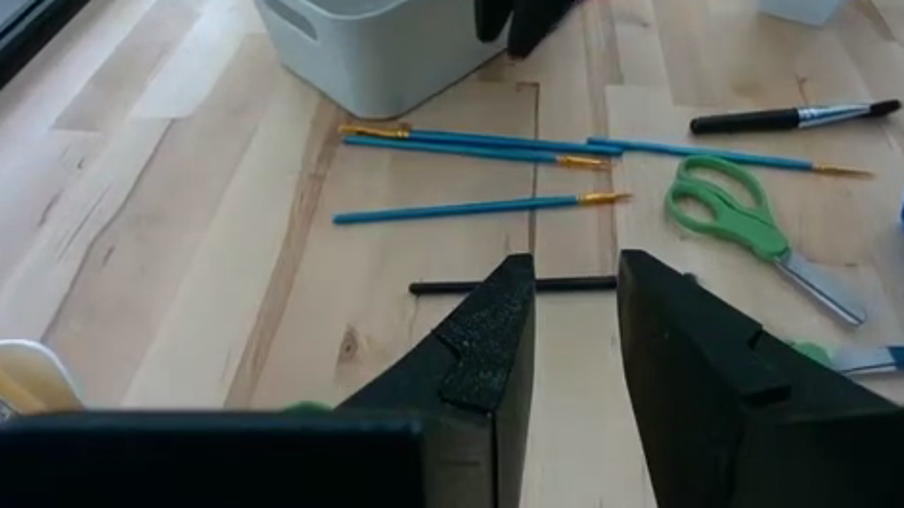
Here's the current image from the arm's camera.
Question: How far does the hand need to go straight ahead to be even with the black marker @ <793, 117> (m)?
Answer: 0.278

Question: Estimate the left/right move needed to align the gripper with the black marker @ <793, 117>. Measure in m. Use signs: + is right.
Answer: +0.159

